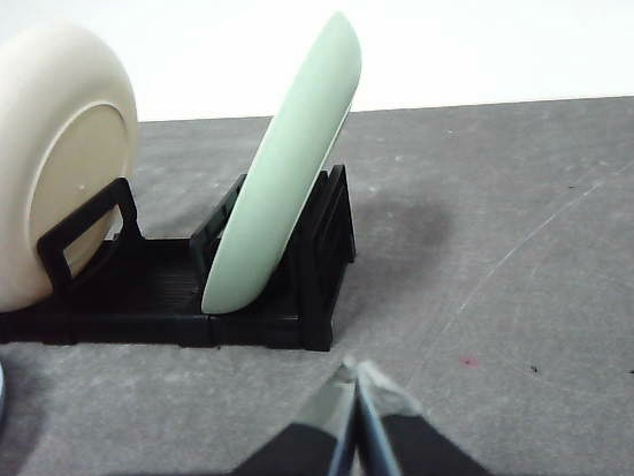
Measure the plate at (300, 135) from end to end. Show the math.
Actual span ≈ 17.1 cm
Opposite edges: (218, 312), (351, 27)
Apparent span = √((351 - 218)² + (312 - 27)²) = 315 px
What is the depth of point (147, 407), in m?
0.299
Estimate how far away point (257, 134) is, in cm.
70.0
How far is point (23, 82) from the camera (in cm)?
27.1
